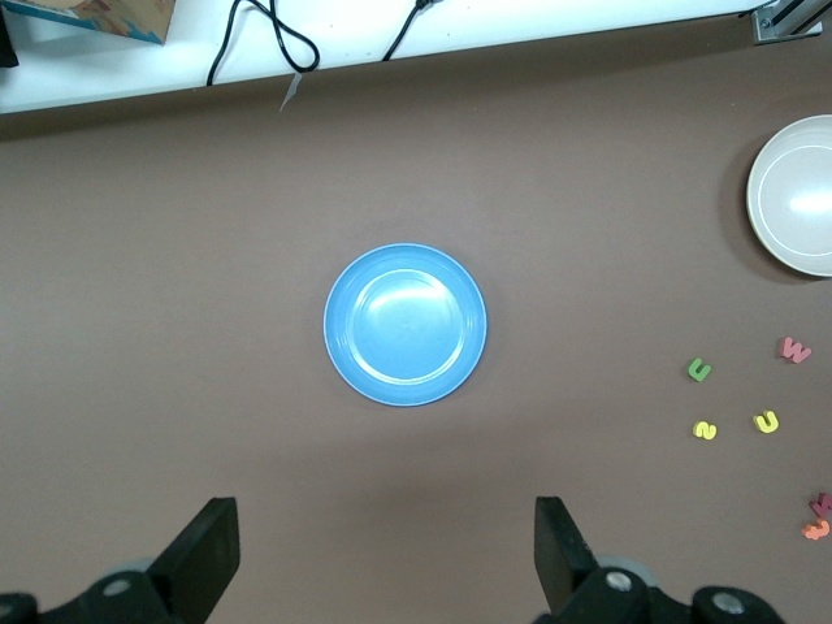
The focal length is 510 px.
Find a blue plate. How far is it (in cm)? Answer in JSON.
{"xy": [406, 324], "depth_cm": 62.3}
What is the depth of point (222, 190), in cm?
63.6
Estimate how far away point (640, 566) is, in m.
0.626
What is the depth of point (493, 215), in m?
0.633
